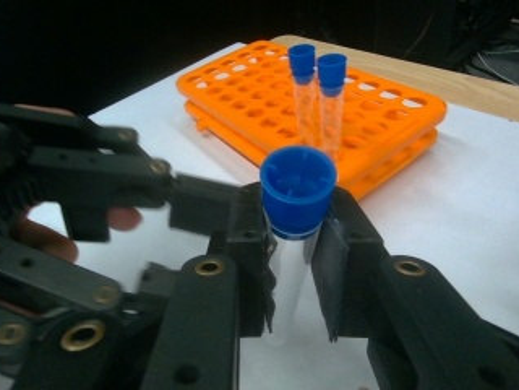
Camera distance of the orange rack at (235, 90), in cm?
34 cm

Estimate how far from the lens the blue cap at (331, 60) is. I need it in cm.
19 cm

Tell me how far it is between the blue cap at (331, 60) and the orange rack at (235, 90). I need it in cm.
16 cm

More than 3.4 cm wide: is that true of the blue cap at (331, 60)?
nope

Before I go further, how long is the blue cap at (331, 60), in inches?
1 in

